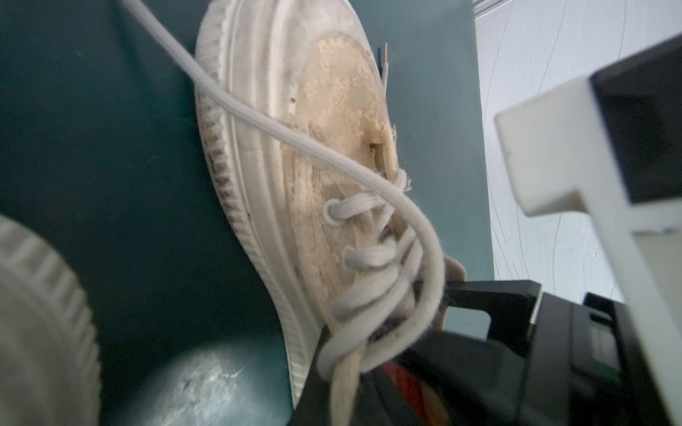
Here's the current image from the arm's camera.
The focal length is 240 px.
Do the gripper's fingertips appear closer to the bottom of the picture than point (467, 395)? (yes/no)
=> No.
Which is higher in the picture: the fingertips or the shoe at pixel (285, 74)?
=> The shoe at pixel (285, 74).
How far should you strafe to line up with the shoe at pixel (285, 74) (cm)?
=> 1.9 centimeters left.
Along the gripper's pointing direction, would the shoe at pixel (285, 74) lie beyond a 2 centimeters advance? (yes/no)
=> Yes.
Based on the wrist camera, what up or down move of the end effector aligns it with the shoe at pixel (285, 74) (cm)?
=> 8.9 centimeters up.
